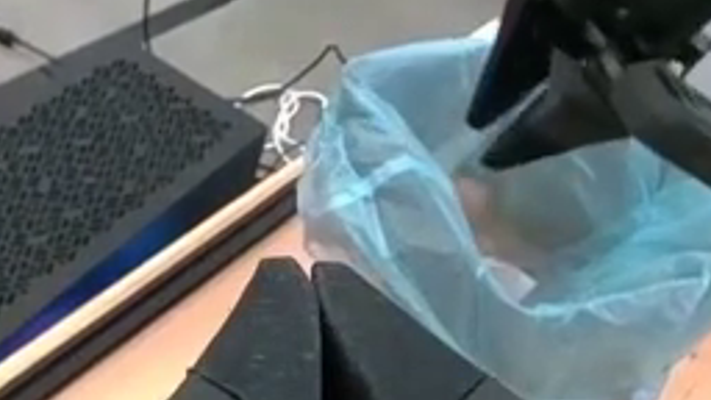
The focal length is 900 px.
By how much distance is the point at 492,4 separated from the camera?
2.733 m

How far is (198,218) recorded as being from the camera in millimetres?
1056

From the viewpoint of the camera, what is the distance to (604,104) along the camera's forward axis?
1.363 feet

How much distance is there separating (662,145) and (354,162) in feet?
0.554

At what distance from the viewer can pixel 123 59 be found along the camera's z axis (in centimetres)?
116.4

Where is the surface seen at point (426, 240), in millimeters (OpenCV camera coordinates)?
(35, 20, 475)

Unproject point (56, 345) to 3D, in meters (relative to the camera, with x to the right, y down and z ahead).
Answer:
(-0.204, 0.100, 0.601)

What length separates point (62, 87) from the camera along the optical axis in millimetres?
1091

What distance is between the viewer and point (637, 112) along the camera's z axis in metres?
0.385

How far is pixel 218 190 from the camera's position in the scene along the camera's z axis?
1.074 meters

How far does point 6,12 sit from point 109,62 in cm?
108.8

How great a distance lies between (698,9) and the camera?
1.283 feet

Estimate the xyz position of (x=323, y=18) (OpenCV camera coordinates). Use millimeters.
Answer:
(-91, -496, 2445)

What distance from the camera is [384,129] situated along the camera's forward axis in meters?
0.493
